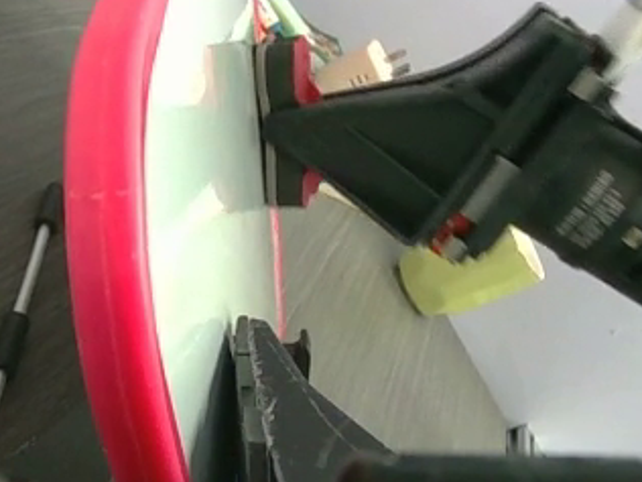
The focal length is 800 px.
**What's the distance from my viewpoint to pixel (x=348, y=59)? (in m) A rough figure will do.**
Somewhere near 0.70m.

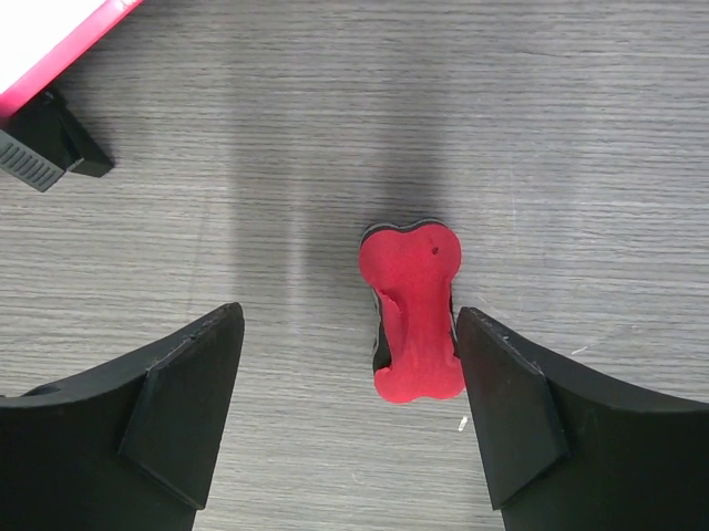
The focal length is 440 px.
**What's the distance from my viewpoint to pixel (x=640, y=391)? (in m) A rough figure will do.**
Somewhere near 0.08m.

